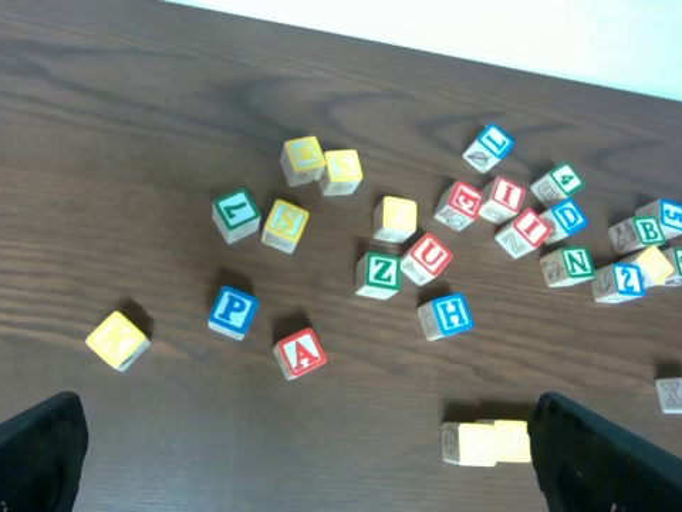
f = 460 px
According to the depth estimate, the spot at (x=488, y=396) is 0.407 m from the camera.
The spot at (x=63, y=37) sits 0.414 m from the camera.
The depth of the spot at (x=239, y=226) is 0.368 m.
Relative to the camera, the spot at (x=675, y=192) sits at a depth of 0.543 m.
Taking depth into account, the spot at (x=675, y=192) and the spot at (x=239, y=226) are 0.490 m apart.
